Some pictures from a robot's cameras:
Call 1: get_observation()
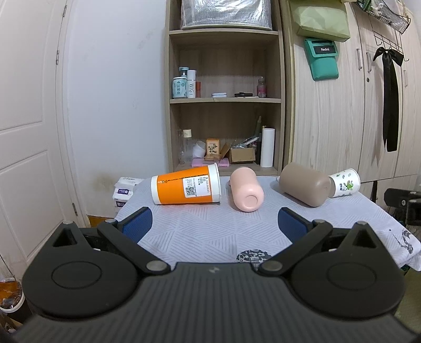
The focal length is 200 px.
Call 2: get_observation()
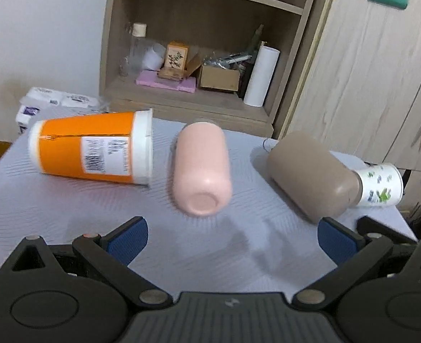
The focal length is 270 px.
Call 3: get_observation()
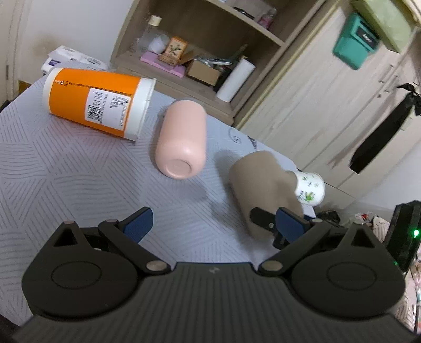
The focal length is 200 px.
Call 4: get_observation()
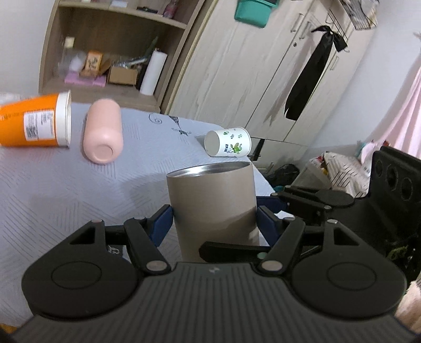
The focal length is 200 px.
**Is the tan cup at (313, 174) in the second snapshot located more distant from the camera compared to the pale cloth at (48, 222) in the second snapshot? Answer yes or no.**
Yes

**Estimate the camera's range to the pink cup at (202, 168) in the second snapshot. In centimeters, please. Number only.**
25.7

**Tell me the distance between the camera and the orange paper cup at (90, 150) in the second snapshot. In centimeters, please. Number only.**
24.4

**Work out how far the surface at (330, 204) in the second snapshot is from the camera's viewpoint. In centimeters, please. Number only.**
27.7

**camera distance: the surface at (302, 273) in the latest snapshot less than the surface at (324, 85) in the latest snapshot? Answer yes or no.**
Yes

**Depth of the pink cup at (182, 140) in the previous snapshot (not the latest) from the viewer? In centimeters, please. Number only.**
21.3

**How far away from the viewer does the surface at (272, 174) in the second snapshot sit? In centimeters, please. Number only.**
33.9

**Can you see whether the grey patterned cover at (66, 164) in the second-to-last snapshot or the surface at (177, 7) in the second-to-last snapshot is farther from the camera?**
surface at (177, 7) in the second-to-last snapshot

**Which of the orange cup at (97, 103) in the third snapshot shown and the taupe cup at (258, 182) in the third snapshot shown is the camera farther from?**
taupe cup

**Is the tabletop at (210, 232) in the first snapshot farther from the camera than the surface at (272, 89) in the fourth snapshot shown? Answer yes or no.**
No

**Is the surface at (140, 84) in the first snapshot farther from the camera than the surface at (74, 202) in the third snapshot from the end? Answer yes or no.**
Yes

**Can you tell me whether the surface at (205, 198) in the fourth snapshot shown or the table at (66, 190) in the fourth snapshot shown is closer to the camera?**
surface at (205, 198) in the fourth snapshot shown

